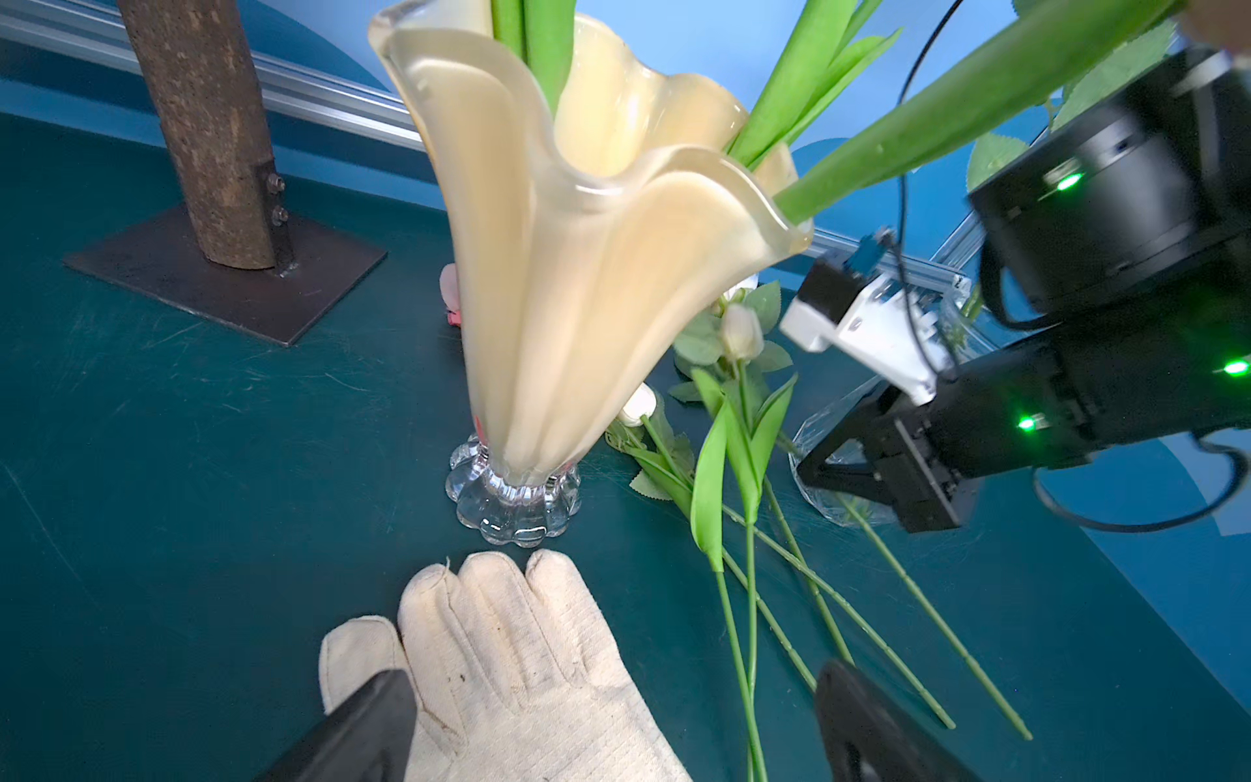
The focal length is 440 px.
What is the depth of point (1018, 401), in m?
0.201
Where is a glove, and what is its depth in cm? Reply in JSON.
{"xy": [532, 707], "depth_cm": 21.5}
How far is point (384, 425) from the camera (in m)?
0.287
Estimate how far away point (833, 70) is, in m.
0.158
